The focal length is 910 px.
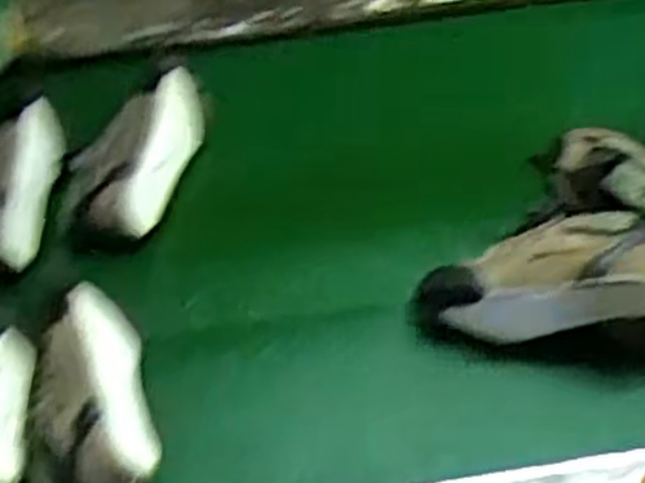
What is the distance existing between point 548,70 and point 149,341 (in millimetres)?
697

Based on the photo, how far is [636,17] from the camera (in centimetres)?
130.6

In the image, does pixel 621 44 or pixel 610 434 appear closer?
pixel 610 434

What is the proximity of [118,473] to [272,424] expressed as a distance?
0.19 metres

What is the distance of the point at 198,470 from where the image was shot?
0.98m

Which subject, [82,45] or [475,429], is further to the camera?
[82,45]

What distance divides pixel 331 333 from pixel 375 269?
0.12 metres

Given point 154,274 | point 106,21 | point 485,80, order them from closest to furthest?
point 154,274
point 485,80
point 106,21

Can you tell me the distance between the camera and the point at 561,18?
1233 mm

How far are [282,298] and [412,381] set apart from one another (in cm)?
17.6

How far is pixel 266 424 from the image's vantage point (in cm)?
99.1

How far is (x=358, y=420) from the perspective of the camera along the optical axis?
994mm

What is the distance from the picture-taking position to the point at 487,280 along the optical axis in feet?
3.08

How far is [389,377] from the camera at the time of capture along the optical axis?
0.99m

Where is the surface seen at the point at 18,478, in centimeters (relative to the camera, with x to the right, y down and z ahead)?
(-28.2, 22.1, 87.2)

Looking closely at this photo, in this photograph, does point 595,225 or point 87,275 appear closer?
point 595,225

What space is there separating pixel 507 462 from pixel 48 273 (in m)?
0.58

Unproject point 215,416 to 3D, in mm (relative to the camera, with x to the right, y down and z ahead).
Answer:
(-114, 187, 986)

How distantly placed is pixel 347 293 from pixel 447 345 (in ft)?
0.49

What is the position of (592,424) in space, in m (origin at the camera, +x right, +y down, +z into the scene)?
(0.293, 0.198, 0.968)

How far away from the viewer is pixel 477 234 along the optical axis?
1088mm

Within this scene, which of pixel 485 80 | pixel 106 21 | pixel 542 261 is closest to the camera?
pixel 542 261

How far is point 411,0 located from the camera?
1.31 meters
